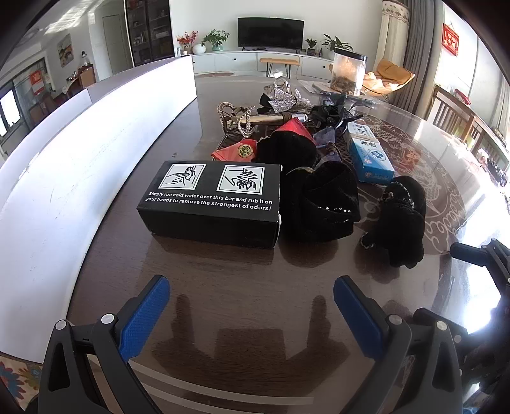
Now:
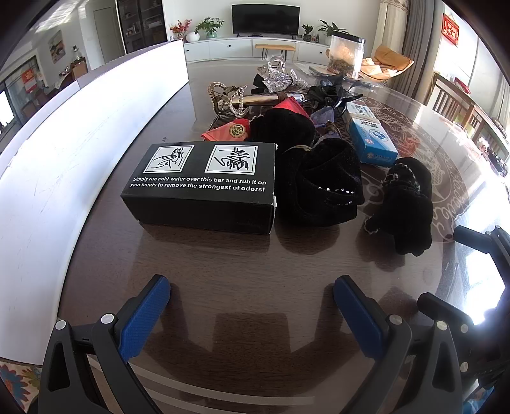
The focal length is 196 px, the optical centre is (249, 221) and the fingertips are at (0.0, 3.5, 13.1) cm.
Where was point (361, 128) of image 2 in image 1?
[361, 148]
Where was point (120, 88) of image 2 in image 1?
[133, 103]
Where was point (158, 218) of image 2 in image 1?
[170, 231]
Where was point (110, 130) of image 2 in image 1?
[123, 143]
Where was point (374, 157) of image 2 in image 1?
[372, 176]
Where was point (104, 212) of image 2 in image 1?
[116, 222]
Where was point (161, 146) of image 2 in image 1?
[174, 163]
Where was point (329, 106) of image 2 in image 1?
[330, 127]
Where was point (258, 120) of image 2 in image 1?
[265, 142]
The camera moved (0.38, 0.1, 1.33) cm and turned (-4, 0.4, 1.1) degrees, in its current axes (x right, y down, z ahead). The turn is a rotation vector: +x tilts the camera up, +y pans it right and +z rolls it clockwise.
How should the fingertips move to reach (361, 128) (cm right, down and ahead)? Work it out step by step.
Same point in image 1: (361, 148)
Lens distortion: too large to triangulate
Depth by eye ≈ 17.1 cm
Right of the camera ≈ 12.2 cm
Down from the camera ≈ -10.1 cm
From the fingertips = (right, down, depth) − fingertips = (12.2, -10.1, 17.1) − (0.0, 3.5, 13.1) = (12.2, -13.6, 4.0) cm
Is that point where the fingertips would close? no
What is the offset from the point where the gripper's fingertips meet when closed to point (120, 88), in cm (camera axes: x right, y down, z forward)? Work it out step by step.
Same point in image 1: (133, 103)
Lens distortion: too large to triangulate
Depth by eye ≈ 14.7 cm
Right of the camera ≈ -14.5 cm
Down from the camera ≈ -15.0 cm
From the fingertips = (right, down, depth) − fingertips = (-14.5, -15.0, 14.7) − (0.0, 3.5, 13.1) = (-14.5, -18.5, 1.6) cm
Is that point where the fingertips would close? no
